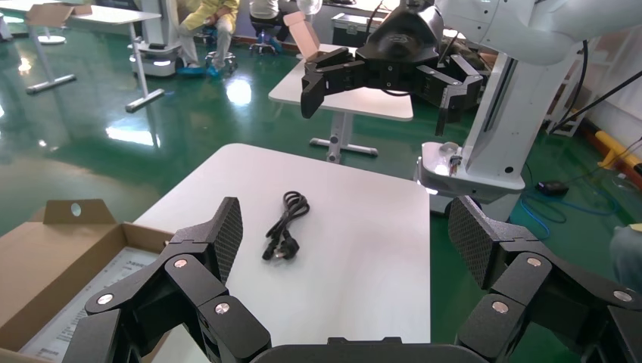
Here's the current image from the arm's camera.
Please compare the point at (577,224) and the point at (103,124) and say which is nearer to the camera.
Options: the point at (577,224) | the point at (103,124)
the point at (577,224)
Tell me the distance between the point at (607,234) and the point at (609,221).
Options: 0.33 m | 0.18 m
0.18 m
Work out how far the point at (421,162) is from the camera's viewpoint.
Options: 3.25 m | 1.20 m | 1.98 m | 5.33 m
1.98 m
